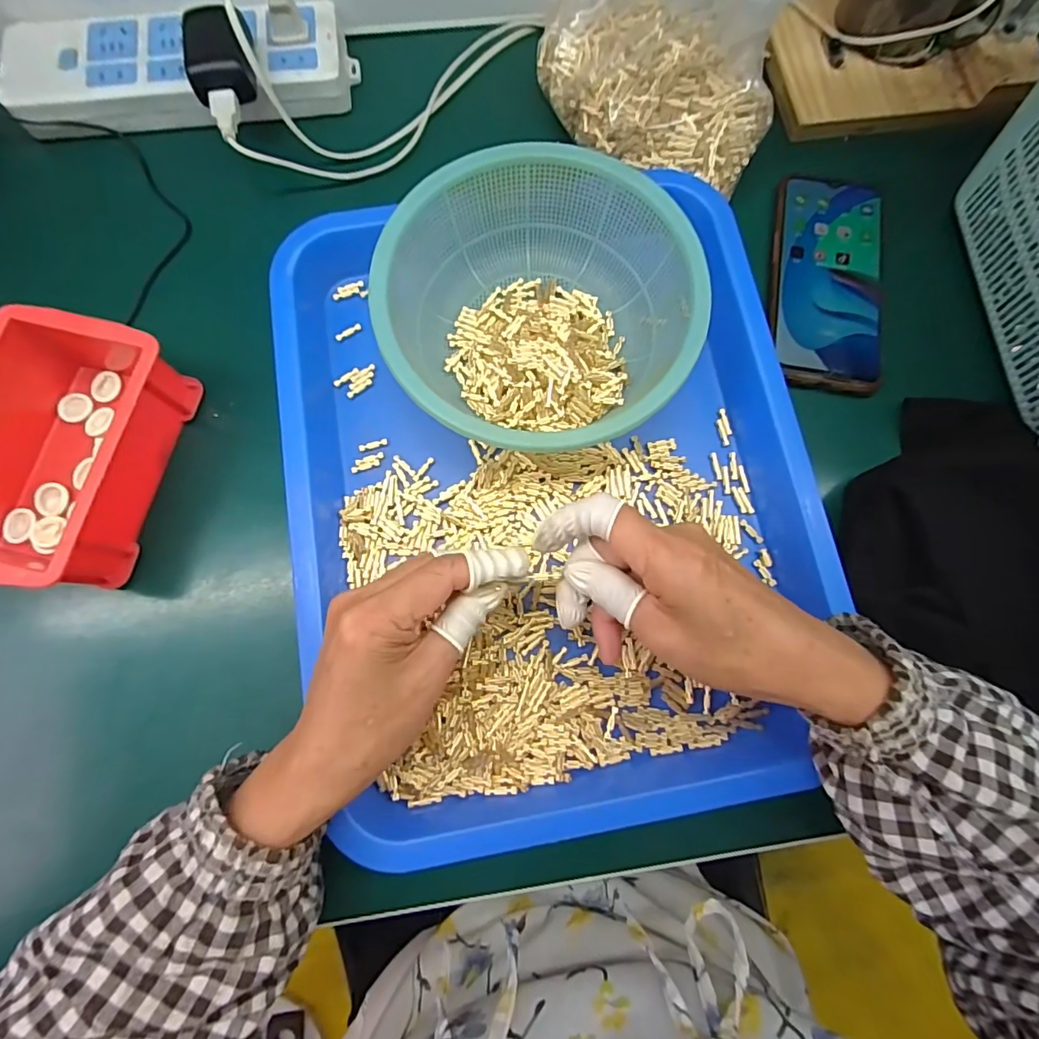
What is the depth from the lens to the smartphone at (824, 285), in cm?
34.6
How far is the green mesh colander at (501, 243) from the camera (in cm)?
31.0
